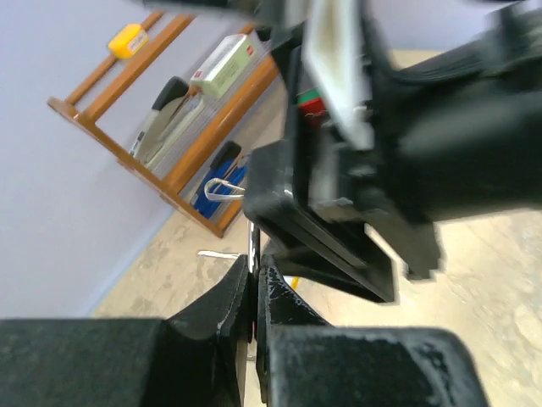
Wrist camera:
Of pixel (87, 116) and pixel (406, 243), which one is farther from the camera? pixel (87, 116)
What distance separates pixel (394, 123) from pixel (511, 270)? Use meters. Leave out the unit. 0.366
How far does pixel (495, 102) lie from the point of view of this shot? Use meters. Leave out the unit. 0.088
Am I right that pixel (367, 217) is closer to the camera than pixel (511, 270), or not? yes
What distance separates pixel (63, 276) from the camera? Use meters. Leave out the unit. 0.609
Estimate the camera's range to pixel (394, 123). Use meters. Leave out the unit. 0.102
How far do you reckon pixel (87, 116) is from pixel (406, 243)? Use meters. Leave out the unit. 0.382
